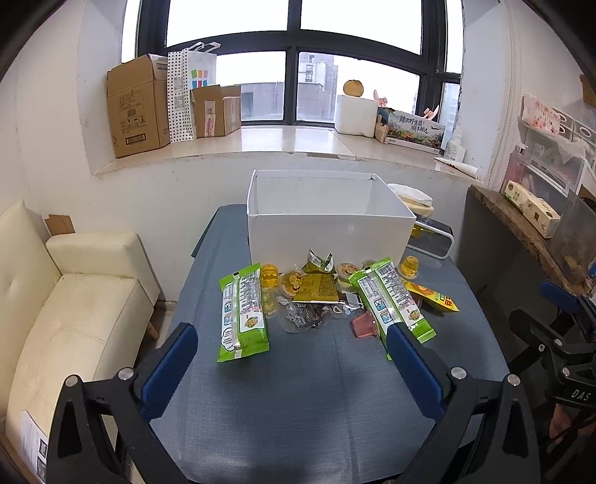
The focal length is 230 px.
Input: Who is nearer to the camera, pixel [378, 356] or the gold sachet at [316, 288]?
Output: pixel [378, 356]
Input: Who is nearer to the camera, pixel [115, 215] or the yellow pouch at [432, 296]?
Output: the yellow pouch at [432, 296]
Input: Who is nearer to the camera, the blue table at [308, 390] or pixel [294, 237]?
Output: the blue table at [308, 390]
Input: Who is nearer to the camera, the open white box at [328, 230] or pixel [212, 236]?
Output: the open white box at [328, 230]
Input: Who is nearer to the camera, pixel [247, 327] or pixel [456, 244]?
Output: pixel [247, 327]
Input: What distance is there between the yellow pouch at [432, 296] and the blue table at [308, 390]? No need to be exact.
Output: 24 centimetres
